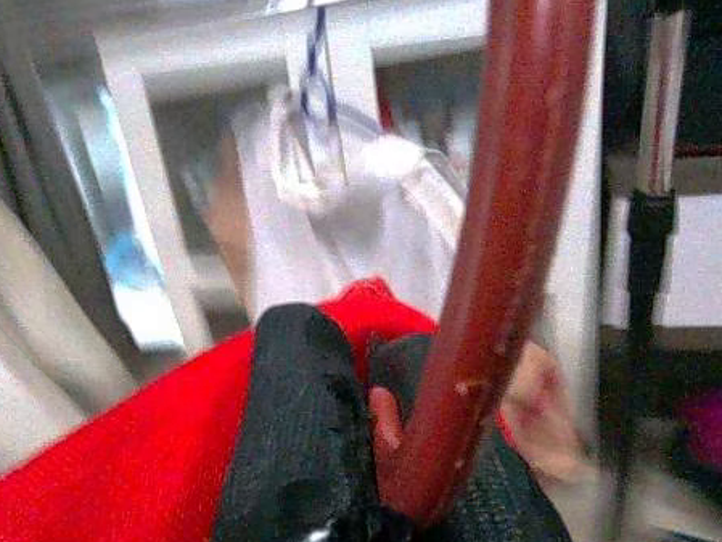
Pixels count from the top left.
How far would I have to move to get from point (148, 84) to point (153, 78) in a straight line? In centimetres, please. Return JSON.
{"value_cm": 1.7}
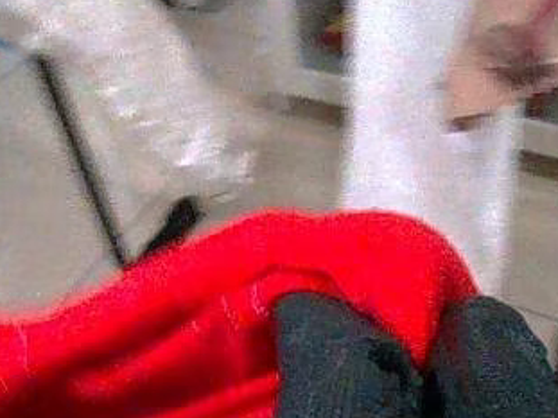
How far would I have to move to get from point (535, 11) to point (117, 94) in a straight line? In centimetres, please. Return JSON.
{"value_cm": 39.5}
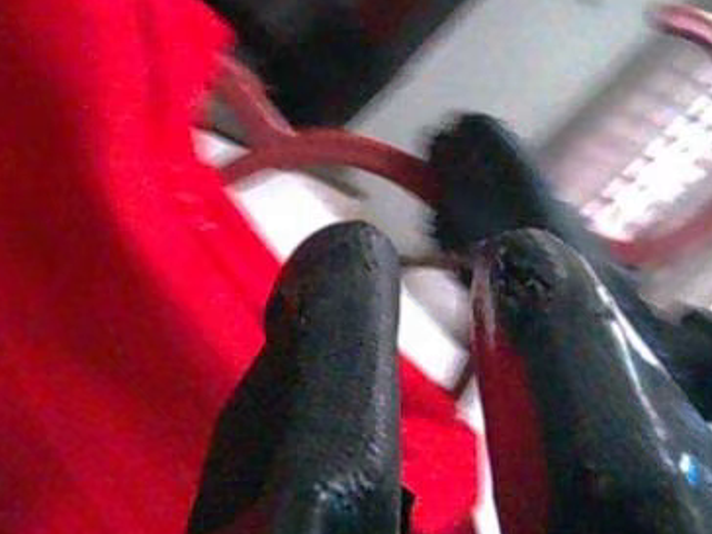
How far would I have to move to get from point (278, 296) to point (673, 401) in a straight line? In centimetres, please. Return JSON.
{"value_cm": 4.0}
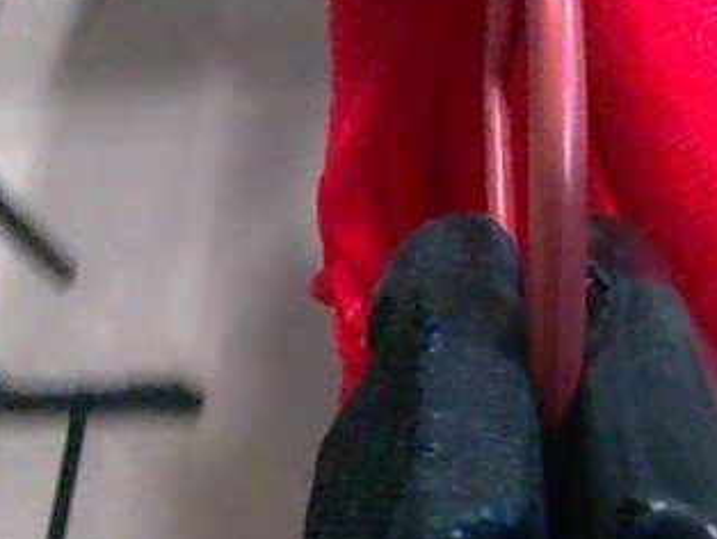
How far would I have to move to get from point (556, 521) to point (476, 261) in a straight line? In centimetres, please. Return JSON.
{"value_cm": 2.4}
